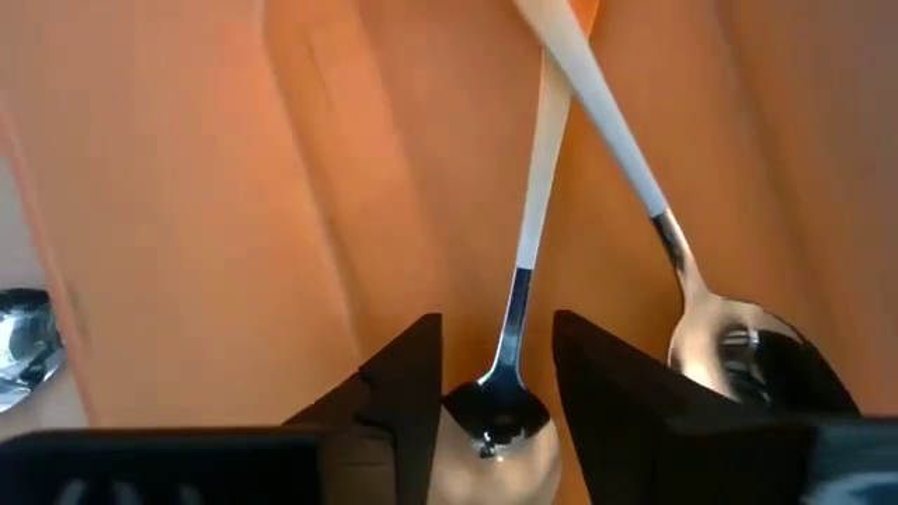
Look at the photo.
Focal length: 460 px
Find the left/right offset of the silver spoon at [32, 352] relative to the tips of the gripper. I need it in cm. Use a full sentence.
With respect to the gripper tips, the lateral displacement of the silver spoon at [32, 352] is 13.5 centimetres to the left.

How far must you still advance to be level with the silver spoon at [32, 352], in cm? Use a full sentence.
The gripper's remaining advance to be level with the silver spoon at [32, 352] is 1.7 centimetres.

In camera terms, does the TCP go up or down to point at the silver spoon at [32, 352]? Use a full sentence.
From the wrist cam's viewpoint, getting the tool on the silver spoon at [32, 352] means going down.

